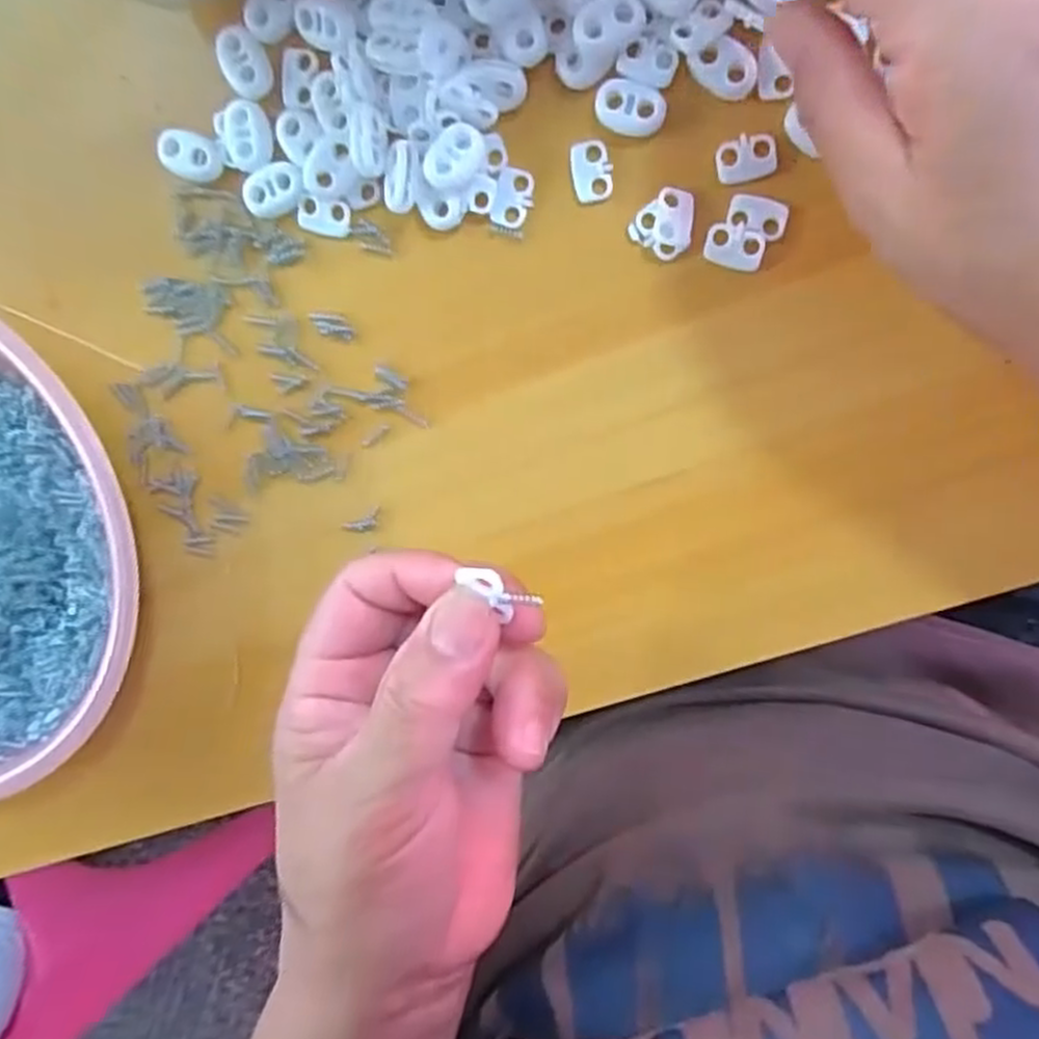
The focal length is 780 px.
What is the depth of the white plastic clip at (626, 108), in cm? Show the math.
Edges: (593, 108), (667, 108)
Actual size ≈ 2.3 cm
Size in pixels = 667 - 593 = 74 px
Distance from the camera = focal length * actual size / size in pixels = 780 * 2.3 / 74 = 24.2 cm
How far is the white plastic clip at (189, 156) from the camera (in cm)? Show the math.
Edges: (155, 145), (225, 167)
Actual size ≈ 2.5 cm
Size in pixels = sqrt((225 - 155)^2 + (167 - 145)^2) = 73 px
Distance from the camera = focal length * actual size / size in pixels = 780 * 2.5 / 73 = 26.7 cm
